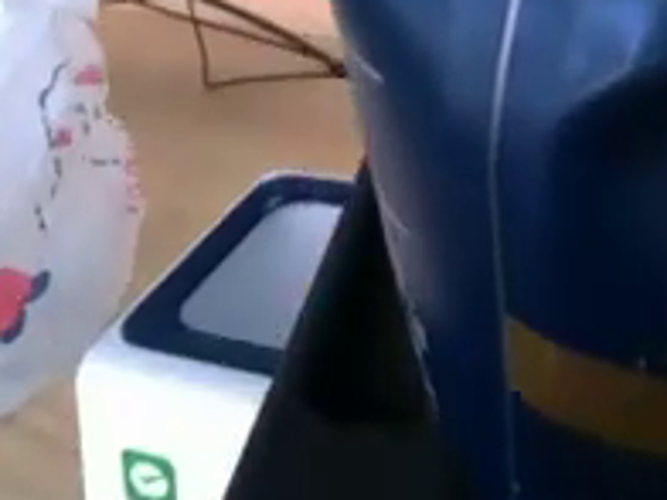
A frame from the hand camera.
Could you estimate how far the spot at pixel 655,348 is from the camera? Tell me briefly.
The spot at pixel 655,348 sits 0.062 m from the camera.

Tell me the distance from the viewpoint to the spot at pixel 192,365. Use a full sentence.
In camera coordinates, the spot at pixel 192,365 has a depth of 0.306 m.

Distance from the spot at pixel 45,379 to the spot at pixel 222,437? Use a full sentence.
The spot at pixel 222,437 and the spot at pixel 45,379 are 0.130 m apart.

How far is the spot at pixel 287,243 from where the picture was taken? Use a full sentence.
The camera is separated from the spot at pixel 287,243 by 0.353 m.

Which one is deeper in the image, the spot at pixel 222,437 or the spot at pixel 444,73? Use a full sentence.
Checking the spot at pixel 444,73 against the spot at pixel 222,437, the farther from the camera turns out to be the spot at pixel 222,437.

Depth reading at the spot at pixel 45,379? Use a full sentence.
The spot at pixel 45,379 is at a depth of 0.407 m.

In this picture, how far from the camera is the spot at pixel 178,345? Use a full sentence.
The scene depth at the spot at pixel 178,345 is 0.316 m.

